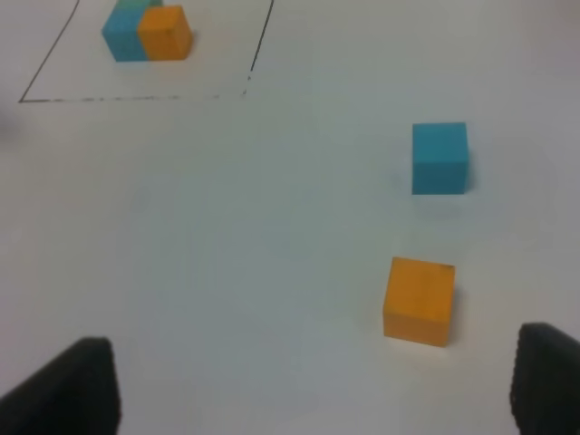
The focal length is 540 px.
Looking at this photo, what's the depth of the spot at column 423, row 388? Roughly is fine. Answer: 0.35 m
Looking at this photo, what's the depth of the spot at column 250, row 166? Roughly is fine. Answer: 0.49 m
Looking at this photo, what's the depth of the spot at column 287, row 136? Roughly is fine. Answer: 0.51 m
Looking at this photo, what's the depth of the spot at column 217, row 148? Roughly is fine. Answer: 0.51 m
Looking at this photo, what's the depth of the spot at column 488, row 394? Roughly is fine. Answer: 0.34 m
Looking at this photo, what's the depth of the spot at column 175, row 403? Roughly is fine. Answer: 0.37 m
